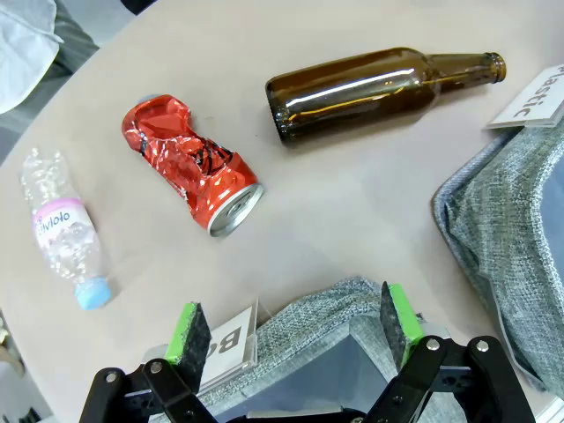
- How far from the spot at (397, 23) is the spot at (57, 170), in cm? Return JSON.
- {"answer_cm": 36.4}
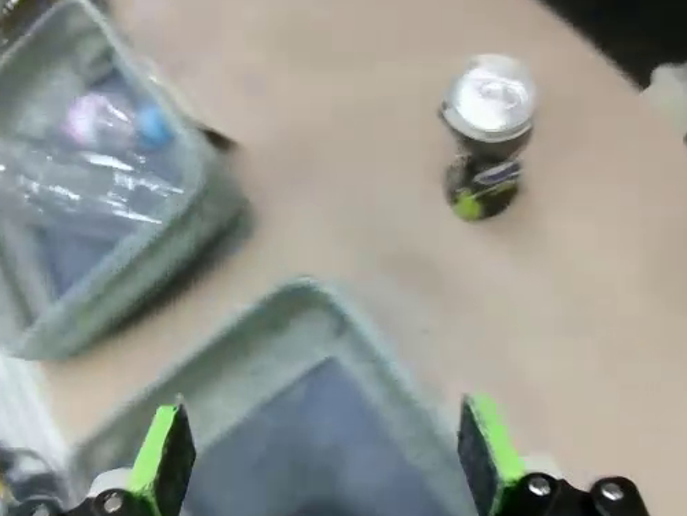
- How far from the spot at (95, 247) is the spot at (172, 345), in cm? Return JSON.
- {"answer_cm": 11.9}
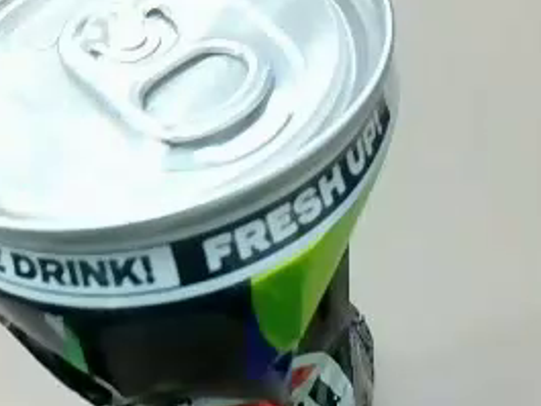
- How far from the spot at (188, 313) is the black can at (186, 282), in cm? Return JSON.
- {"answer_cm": 0.4}
